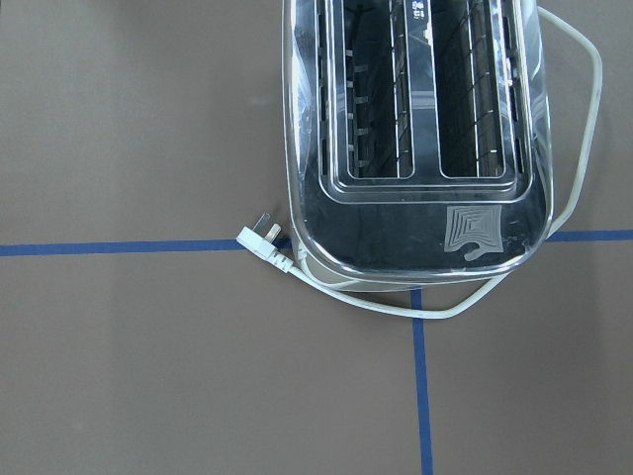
So how far away from us is the chrome toaster at (426, 129) in this picture?

about 25.9 centimetres

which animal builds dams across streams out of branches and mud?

the beaver

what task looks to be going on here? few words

possibly handling or unplugging a toaster; unclear

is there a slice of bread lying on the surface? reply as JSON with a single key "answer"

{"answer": "no"}

Quick one: depth of the spot at pixel (33, 101)?

about 43.9 centimetres

Of the spot at pixel (444, 24) and the spot at pixel (233, 96), which has the smaller depth?

the spot at pixel (444, 24)

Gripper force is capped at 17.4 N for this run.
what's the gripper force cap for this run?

The gripper force is capped at 17.4 N.

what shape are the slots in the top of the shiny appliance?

long, narrow rectangles

